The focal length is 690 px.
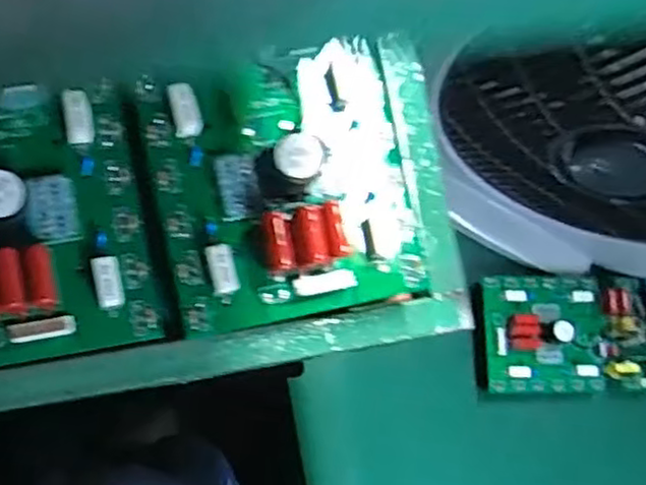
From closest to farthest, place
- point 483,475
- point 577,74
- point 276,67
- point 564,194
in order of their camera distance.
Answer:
point 276,67 < point 577,74 < point 564,194 < point 483,475

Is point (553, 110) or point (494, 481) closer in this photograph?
point (553, 110)

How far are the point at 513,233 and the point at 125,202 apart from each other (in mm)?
648

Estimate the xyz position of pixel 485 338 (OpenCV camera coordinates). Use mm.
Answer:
(166, 105, 776)

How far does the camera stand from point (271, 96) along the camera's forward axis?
0.362 meters

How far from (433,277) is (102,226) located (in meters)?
0.176

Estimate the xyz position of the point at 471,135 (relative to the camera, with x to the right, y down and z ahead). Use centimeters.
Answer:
(13.1, -9.5, 71.7)

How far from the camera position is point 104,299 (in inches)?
11.90

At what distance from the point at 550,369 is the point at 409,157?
1.547ft

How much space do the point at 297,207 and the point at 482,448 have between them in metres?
0.565

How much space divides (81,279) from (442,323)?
188 millimetres

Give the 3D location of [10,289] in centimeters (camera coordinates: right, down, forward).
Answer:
(-13.5, 1.9, 28.2)

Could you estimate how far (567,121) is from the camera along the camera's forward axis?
24.73 inches

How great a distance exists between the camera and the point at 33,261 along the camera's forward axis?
290 mm

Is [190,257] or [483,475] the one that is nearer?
[190,257]

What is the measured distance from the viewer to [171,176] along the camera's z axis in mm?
335

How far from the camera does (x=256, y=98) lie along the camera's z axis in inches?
14.18

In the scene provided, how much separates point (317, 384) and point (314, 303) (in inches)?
15.53

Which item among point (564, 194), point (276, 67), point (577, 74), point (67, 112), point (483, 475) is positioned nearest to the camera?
point (67, 112)

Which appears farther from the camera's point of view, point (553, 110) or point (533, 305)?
point (533, 305)

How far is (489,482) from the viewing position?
0.815 metres

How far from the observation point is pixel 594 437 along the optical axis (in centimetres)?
80.9

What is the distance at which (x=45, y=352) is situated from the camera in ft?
0.969
